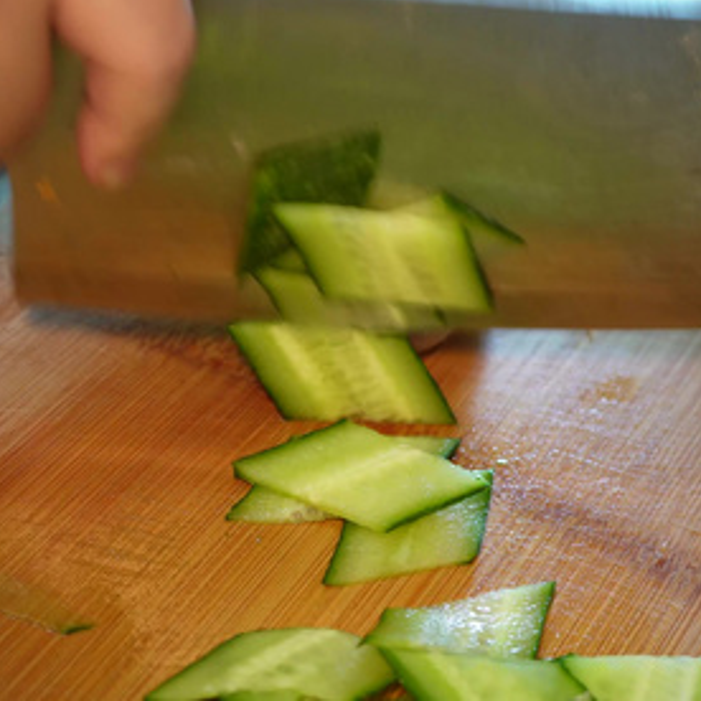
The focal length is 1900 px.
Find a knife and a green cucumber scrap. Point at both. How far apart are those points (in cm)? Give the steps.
Knife: at (511, 138), depth ≈ 42.9 cm
Green cucumber scrap: at (359, 476), depth ≈ 42.7 cm
Gap in the image plane ≈ 8.4 cm
Depth gap = 42.9 - 42.7 = 0.2 cm
Straight-line distance = sqrt(gap in the image plane^2 + depth gap^2) = sqrt(8.4^2 + 0.2^2) = 8.4 cm
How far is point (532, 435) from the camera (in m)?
0.45
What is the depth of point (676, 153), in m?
0.43
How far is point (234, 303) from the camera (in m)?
0.45
